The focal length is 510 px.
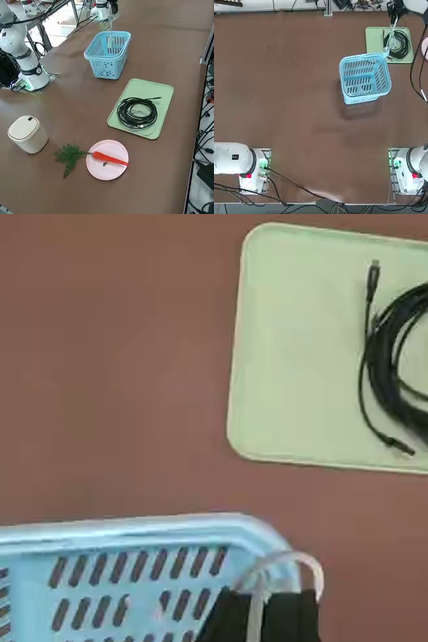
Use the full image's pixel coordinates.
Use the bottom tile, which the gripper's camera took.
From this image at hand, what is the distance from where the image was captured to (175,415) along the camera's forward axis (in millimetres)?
576

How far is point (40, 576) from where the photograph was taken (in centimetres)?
57.6

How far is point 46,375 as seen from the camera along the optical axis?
58.7 centimetres

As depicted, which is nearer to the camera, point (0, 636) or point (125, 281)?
point (0, 636)

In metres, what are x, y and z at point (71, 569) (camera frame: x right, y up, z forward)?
(-0.155, -0.156, 0.576)

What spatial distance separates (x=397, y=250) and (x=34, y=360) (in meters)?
0.425

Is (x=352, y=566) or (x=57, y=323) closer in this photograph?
(x=352, y=566)

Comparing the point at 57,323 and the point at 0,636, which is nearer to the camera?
the point at 0,636

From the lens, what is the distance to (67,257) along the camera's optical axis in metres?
0.591

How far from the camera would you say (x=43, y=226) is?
0.595 meters

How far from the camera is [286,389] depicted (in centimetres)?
56.8

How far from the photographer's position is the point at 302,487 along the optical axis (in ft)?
1.844

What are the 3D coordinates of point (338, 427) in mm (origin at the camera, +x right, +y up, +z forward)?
(142, 1, 562)

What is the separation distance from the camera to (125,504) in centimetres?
57.3

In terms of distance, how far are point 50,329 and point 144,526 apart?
29.3cm

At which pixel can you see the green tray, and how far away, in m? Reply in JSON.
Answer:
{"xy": [292, 347], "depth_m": 0.570}

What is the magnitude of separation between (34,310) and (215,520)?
0.341 meters

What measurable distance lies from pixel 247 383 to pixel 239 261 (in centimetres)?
13.7
